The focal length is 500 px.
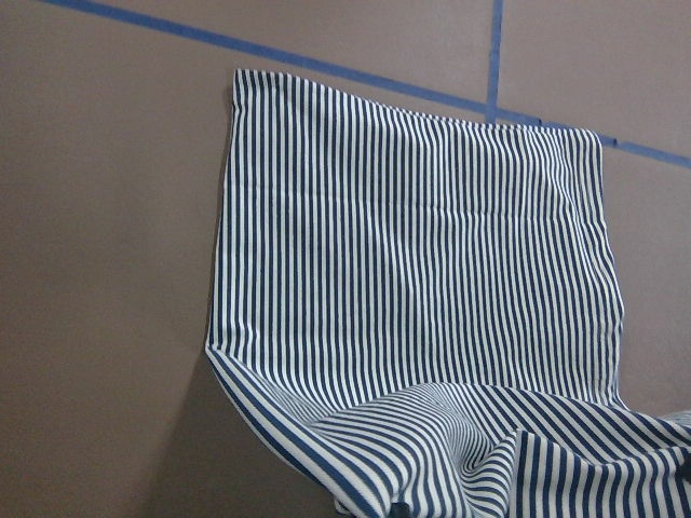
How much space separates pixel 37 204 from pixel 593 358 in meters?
0.44

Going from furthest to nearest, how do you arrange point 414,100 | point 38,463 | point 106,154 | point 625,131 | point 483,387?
point 625,131 → point 414,100 → point 483,387 → point 106,154 → point 38,463

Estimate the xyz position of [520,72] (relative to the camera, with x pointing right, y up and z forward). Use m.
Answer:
(0.157, 0.170, 0.451)

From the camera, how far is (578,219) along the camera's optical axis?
436mm

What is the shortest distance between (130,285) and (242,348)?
91mm

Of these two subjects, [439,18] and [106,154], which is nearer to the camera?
[106,154]

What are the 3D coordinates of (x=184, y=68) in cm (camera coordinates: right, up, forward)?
(-12.4, 14.9, 38.6)

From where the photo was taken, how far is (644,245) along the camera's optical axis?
1.486 feet

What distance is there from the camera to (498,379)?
39.8 centimetres

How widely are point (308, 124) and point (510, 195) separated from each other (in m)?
0.18

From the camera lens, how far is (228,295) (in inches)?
14.35

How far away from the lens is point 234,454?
0.35 meters

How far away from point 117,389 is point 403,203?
251 millimetres

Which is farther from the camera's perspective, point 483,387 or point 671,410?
point 671,410

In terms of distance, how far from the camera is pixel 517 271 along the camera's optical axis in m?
0.42

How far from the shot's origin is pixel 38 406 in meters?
0.33

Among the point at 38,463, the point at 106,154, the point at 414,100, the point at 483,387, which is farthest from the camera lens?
the point at 414,100

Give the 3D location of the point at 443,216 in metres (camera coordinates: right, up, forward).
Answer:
(0.079, 0.037, 0.410)

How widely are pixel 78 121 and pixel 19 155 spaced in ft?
0.15

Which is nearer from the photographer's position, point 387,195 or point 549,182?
point 387,195

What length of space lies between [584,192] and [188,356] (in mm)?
356

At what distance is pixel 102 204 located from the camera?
35.7 cm

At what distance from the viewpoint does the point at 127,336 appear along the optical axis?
350mm
